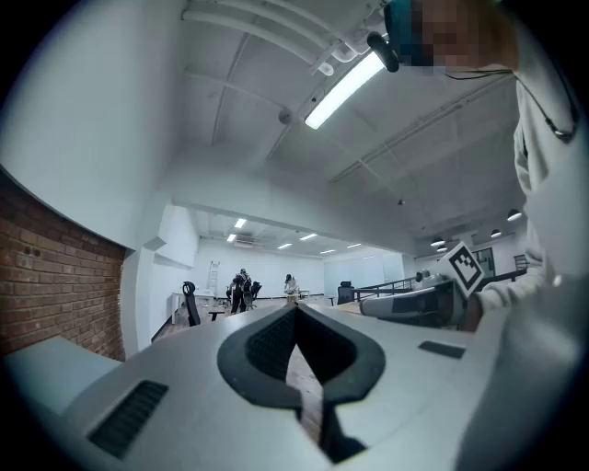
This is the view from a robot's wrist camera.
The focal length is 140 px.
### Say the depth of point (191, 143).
1.70m

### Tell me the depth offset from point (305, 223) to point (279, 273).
4.07m

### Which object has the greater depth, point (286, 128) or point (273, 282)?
Point (273, 282)

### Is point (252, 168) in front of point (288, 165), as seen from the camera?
Yes

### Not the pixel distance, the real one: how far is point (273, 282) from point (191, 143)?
6.05m

